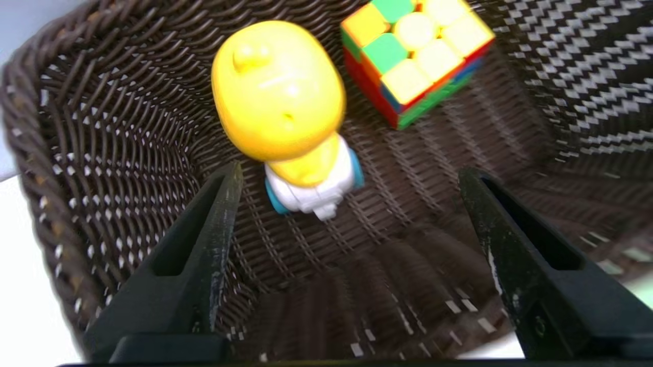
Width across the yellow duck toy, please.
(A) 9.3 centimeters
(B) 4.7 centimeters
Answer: B
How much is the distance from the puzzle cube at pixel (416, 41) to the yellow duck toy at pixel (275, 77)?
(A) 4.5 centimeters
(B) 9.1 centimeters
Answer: B
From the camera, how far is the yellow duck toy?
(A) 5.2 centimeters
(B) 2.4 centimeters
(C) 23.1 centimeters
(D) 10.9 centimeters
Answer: D
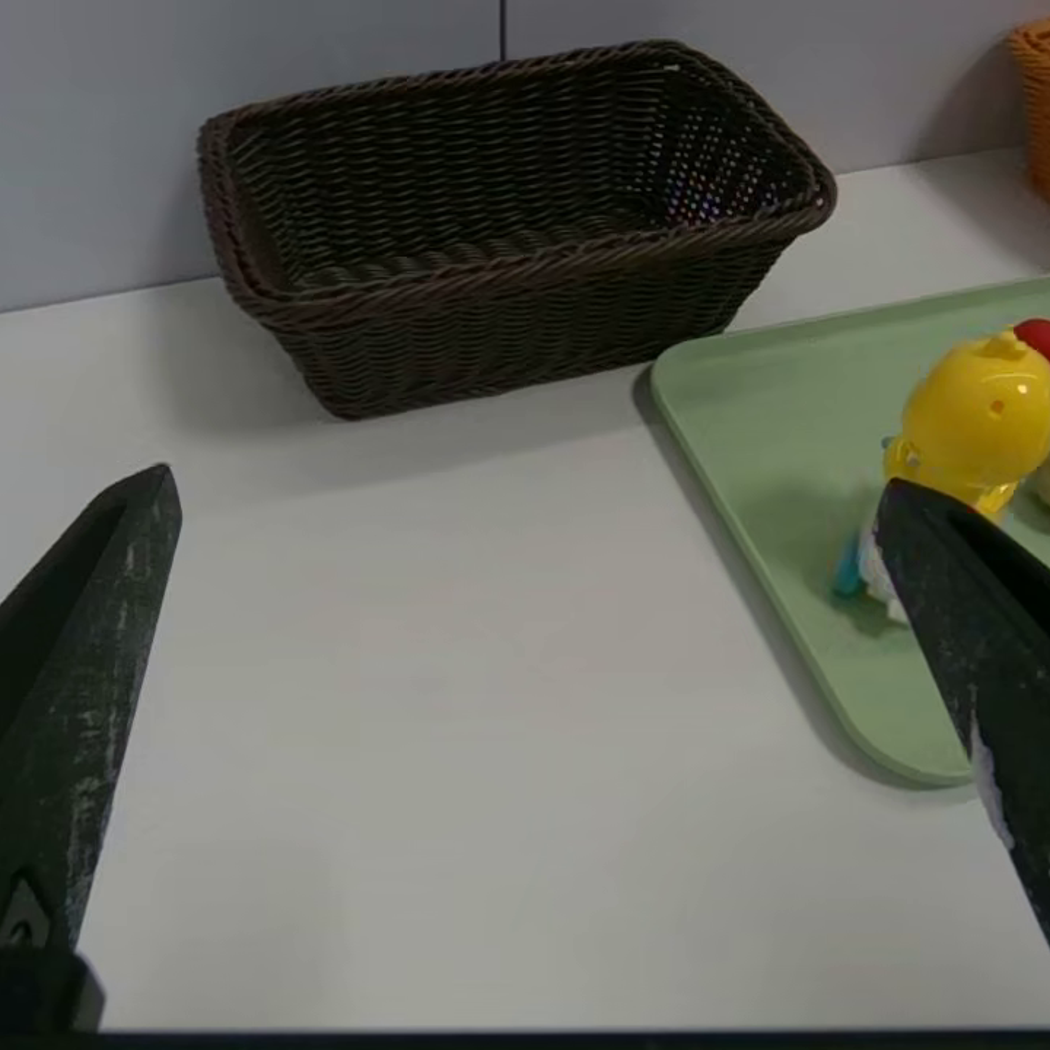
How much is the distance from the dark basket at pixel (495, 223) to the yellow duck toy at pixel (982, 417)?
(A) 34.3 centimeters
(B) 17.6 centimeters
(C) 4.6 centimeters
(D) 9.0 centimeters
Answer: A
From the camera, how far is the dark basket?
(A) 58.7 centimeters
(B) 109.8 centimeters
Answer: A
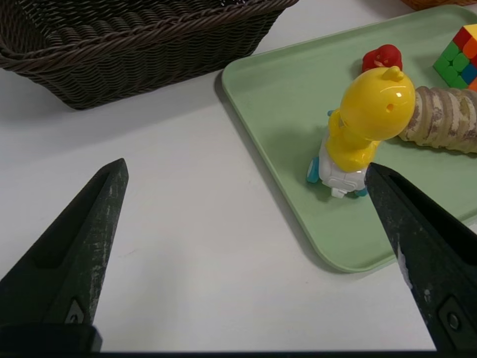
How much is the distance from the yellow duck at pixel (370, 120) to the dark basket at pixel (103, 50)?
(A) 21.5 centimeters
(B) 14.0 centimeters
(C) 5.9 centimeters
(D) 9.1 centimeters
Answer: A
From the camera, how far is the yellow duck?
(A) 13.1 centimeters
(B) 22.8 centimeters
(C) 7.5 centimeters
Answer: B
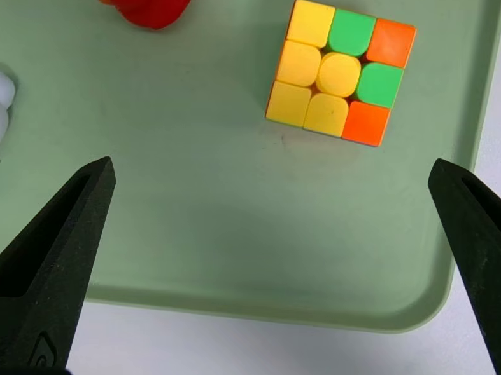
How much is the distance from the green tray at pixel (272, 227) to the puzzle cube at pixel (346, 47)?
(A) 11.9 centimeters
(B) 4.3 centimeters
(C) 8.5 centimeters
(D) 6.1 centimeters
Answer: A
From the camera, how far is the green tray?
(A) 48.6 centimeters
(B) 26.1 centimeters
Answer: B
